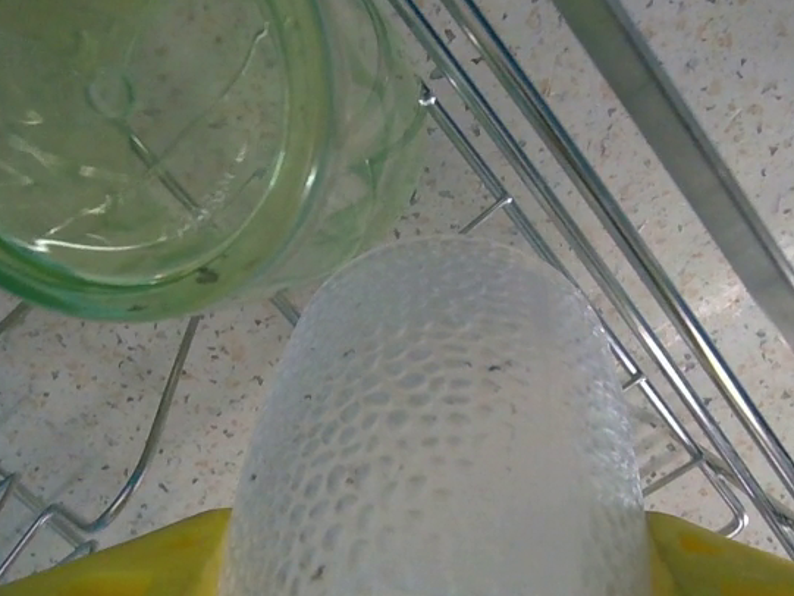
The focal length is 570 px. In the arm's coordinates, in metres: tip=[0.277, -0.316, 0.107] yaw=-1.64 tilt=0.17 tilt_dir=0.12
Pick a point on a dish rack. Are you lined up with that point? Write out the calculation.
Dish rack: at (669, 405)
Spot straight below the gripper: (446, 359)
Error right in the image ≈ 0.072 m
Error up in the image ≈ -0.014 m
Image right, in the arm's axes = (cos(yaw), sin(yaw)) = (cos(-1.64), sin(-1.64)) = (-0.069, -0.998)
Image up, in the arm's axes = (-sin(yaw), cos(yaw)) = (0.998, -0.069)
Move = error right × image right + error up × image up = 0.072 × (-0.069, -0.998) + (-0.014) × (0.998, -0.069) = (-0.019, -0.071) m
Target = tip + move = (0.277, -0.316) + (-0.019, -0.071) = (0.258, -0.387) m
Length of the move = √((-0.019)² + (-0.071)²) = 0.073 m
Lined up (within 0.02 m)? 0.073 ≥ 0.02, so no
